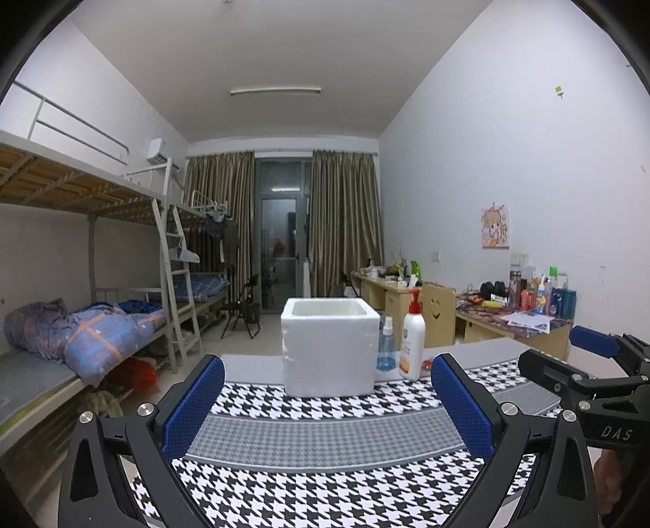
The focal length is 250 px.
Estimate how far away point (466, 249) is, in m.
1.872
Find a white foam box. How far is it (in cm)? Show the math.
Position in the image: (330, 338)
Opposite edges: (282, 347), (377, 347)
Size in pixels = 377 - 282 = 95 px
Real size ~ 16.9 cm
Distance = focal length * real size / size in pixels = 250 * 16.9 / 95 = 44.5 cm
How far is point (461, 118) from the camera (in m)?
1.629
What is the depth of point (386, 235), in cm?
381.6
